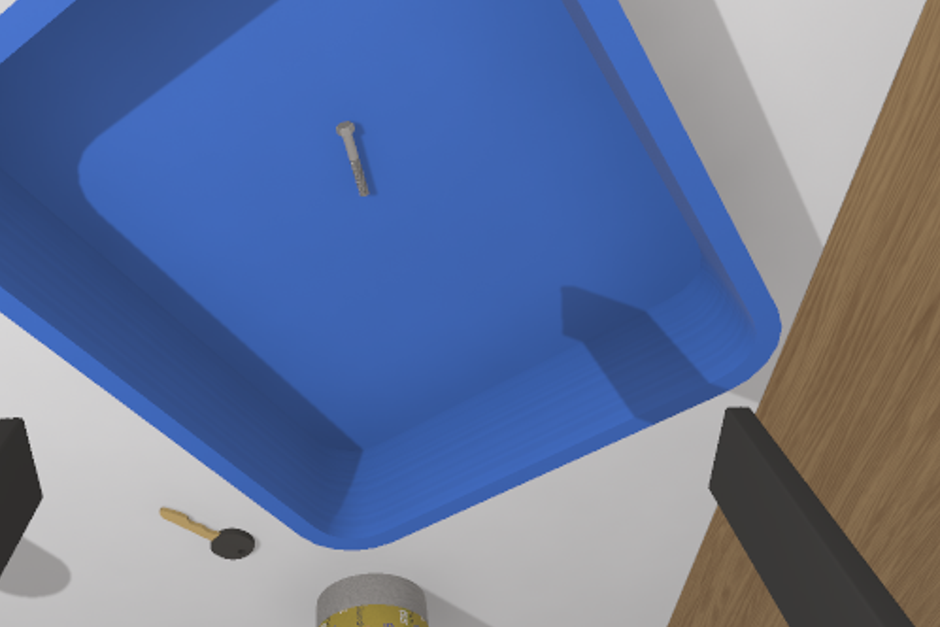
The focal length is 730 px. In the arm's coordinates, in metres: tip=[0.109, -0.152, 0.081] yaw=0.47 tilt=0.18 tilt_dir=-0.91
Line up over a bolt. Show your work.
Bolt: pixel (353, 155)
Going straight down, the gripper lands at: (354, 110)
Gap right in the image ≈ -0.001 m
Gap up in the image ≈ -0.013 m
Image right, in the arm's axes = (cos(yaw), sin(yaw)) = (cos(0.47), sin(0.47)) = (0.892, 0.453)
Image up, in the arm's axes = (-sin(yaw), cos(yaw)) = (-0.453, 0.892)
Move = gap right · image right + gap up · image up = -0.001 · (0.892, 0.453) + (-0.013) · (-0.453, 0.892) = (0.005, -0.012) m
Target = tip + move = (0.109, -0.152) + (0.005, -0.012) = (0.114, -0.164) m
Length of the move = √(0.005² + (-0.012)²) = 0.013 m
Lined up before the move (within 0.02 m)? 0.013 < 0.02, so yes
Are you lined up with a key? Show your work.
Key: pixel (219, 539)
Going straight down, the gripper lands at: (354, 110)
Gap right in the image ≈ -0.065 m
Gap up in the image ≈ -0.206 m
Image right, in the arm's axes = (cos(yaw), sin(yaw)) = (cos(0.47), sin(0.47)) = (0.892, 0.453)
Image up, in the arm's axes = (-sin(yaw), cos(yaw)) = (-0.453, 0.892)
Move = gap right · image right + gap up · image up = -0.065 · (0.892, 0.453) + (-0.206) · (-0.453, 0.892) = (0.035, -0.213) m
Target = tip + move = (0.109, -0.152) + (0.035, -0.213) = (0.144, -0.365) m
Length of the move = √(0.035² + (-0.213)²) = 0.216 m
Lined up (within 0.02 m)? 0.216 ≥ 0.02, so no
